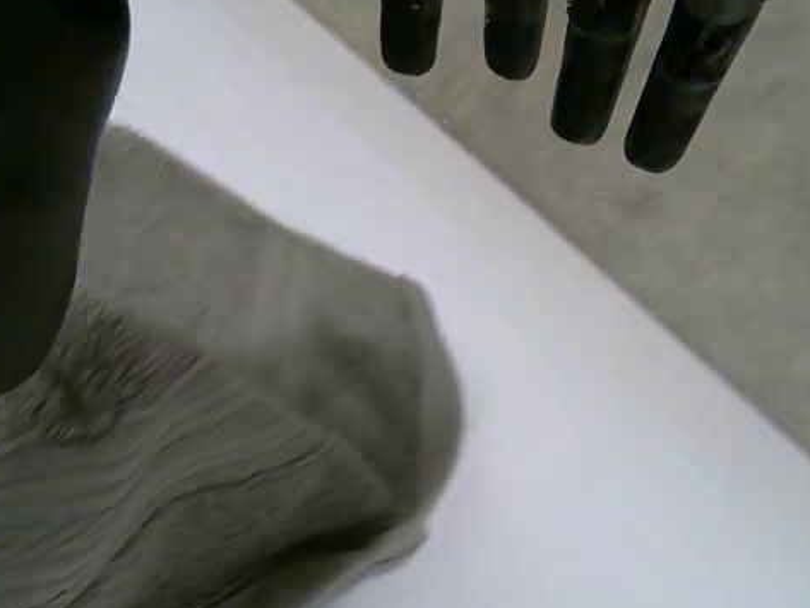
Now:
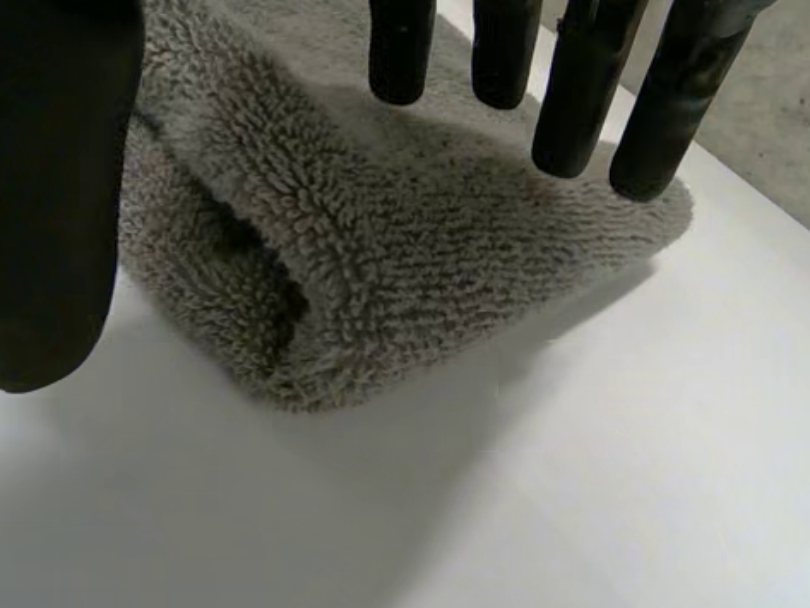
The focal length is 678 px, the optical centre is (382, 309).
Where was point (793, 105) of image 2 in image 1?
[630, 197]
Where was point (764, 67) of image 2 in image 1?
[605, 161]
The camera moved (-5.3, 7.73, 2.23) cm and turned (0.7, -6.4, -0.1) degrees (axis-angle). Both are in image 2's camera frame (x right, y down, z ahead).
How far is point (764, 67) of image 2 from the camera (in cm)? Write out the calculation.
Same point in image 1: (605, 161)
Lens distortion: small
Corrected for the turn = (605, 161) rotated by (-0.7, 6.4, 0.1) degrees = (692, 164)
Shift in y = 164 - 67 = 97 px
Pixels from centre = 164 - 309 = -145 px
Depth = (focal length × move down - pixels from centre × move ahead) / shift = (678 × 7.73 - (-145) × 2.23) / 97 = (5240.94 - (-323.35)) / 97 = 5564.29 / 97 = 57.4 cm
